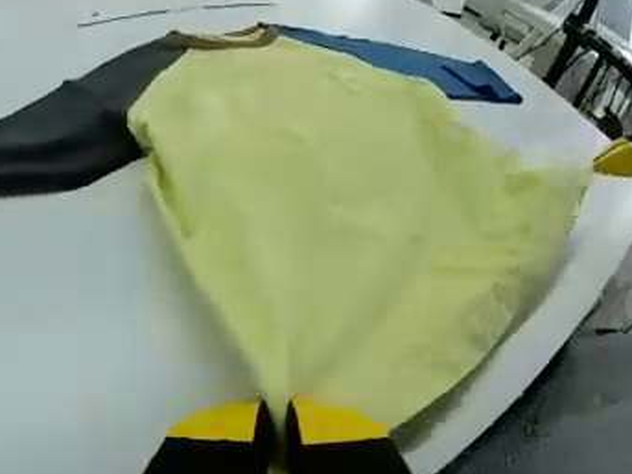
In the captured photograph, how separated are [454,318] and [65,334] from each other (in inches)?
8.02

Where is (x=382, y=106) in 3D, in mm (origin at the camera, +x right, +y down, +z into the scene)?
(66, -126, 358)

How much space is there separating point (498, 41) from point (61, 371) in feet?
11.04

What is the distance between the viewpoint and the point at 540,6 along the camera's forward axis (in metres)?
3.51

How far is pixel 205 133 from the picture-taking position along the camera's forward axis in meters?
0.27

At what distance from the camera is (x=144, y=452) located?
0.14 metres

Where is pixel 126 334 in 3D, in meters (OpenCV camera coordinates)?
(-0.092, 0.049, 0.171)

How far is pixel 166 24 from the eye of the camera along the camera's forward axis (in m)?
0.41

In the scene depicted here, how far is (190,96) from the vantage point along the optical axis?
0.30m

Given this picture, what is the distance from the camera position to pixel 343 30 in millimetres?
496

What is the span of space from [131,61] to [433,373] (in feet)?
1.22

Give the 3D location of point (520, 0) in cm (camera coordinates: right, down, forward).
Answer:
(264.8, -288.8, 370.0)

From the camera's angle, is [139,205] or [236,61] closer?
[139,205]

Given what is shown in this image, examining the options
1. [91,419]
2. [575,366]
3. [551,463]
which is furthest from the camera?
[575,366]

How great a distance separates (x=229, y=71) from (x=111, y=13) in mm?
253

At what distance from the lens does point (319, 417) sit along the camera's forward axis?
0.10m

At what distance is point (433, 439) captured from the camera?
176 mm

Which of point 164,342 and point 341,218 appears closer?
point 164,342

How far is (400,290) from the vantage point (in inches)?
8.29

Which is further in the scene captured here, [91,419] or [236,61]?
[236,61]

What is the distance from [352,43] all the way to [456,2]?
452.0 cm

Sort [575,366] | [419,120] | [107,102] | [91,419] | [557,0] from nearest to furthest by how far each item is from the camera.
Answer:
[91,419]
[575,366]
[107,102]
[419,120]
[557,0]

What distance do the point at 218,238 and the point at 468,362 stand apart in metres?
0.15
